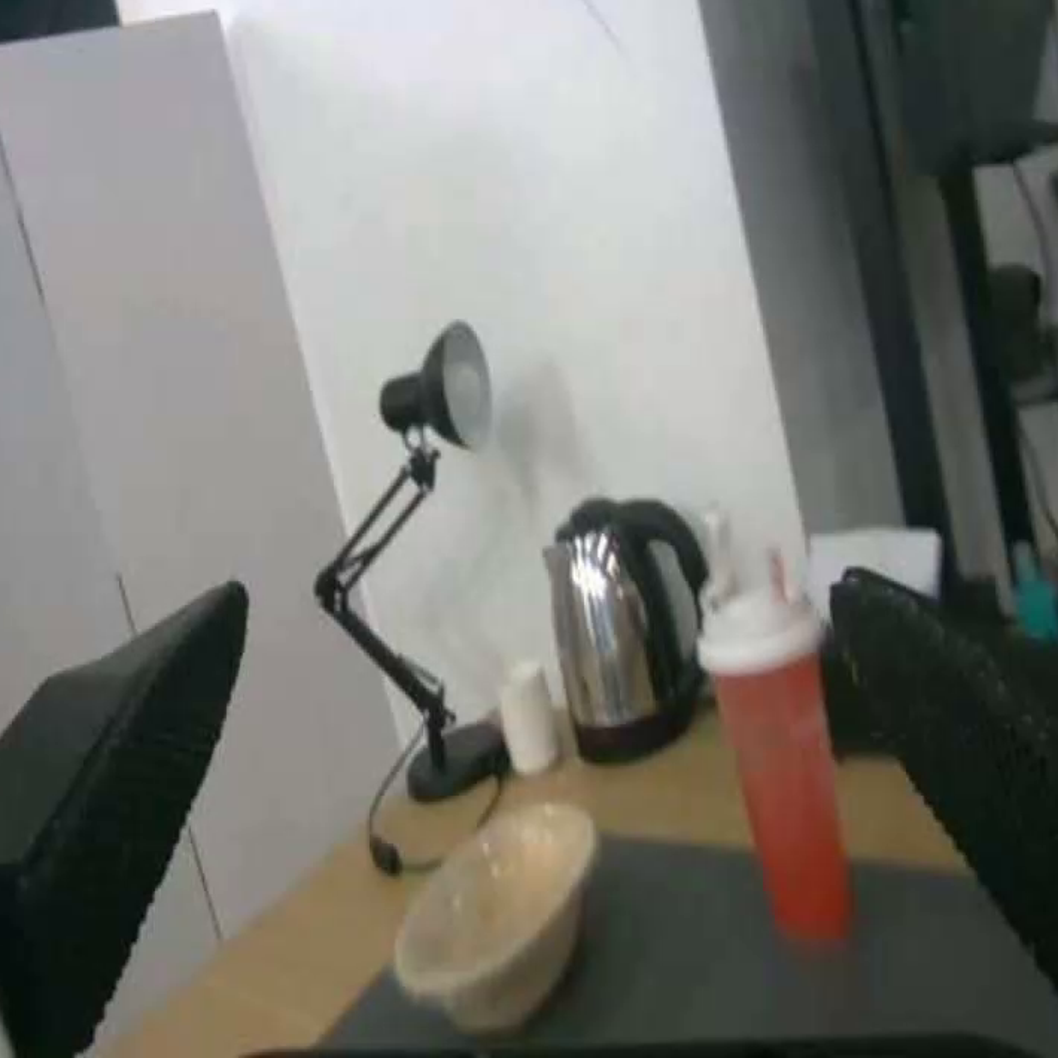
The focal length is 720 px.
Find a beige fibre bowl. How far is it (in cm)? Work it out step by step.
Pixel: (493, 921)
Edges: (440, 869), (572, 951)
Apparent span = sqrt((572 - 440)^2 + (951 - 869)^2) = 155 px
Physical span: about 13.6 cm
Depth = focal length * physical span / apparent span = 720 * 13.6 / 155 = 63.2 cm
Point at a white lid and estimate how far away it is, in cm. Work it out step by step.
Pixel: (757, 631)
Edges: (743, 595), (770, 667)
Apparent span = sqrt((770 - 743)^2 + (667 - 595)^2) = 77 px
Physical span: about 5.8 cm
Depth = focal length * physical span / apparent span = 720 * 5.8 / 77 = 54.2 cm
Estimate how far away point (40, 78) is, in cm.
119.3
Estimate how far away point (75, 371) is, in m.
1.207
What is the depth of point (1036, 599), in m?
0.948
